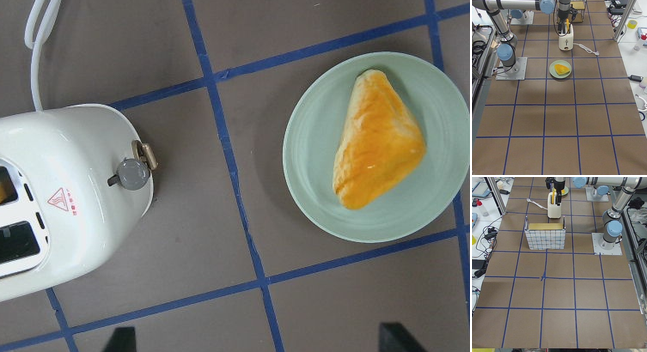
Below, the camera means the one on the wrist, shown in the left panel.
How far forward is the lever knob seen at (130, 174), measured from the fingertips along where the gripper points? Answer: Still 14.6 cm.
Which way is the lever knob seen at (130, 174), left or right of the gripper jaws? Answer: Left, that's it.
